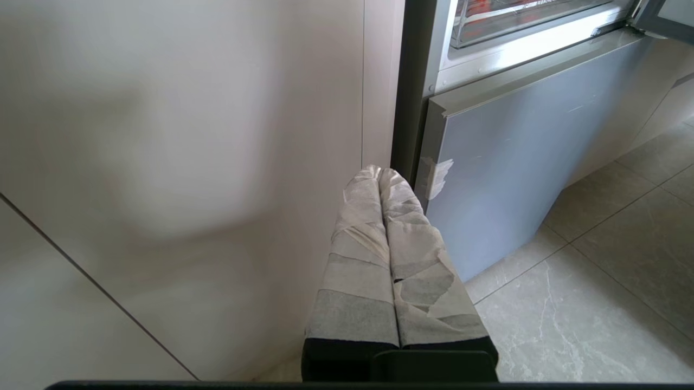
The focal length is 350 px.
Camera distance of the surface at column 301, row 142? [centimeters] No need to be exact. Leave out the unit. 56
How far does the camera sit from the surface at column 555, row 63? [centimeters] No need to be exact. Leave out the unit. 68
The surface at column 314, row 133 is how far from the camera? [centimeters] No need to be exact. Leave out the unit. 56
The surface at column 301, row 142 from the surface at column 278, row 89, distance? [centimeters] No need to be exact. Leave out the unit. 10
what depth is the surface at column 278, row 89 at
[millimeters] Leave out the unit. 476
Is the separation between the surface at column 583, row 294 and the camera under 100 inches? Yes
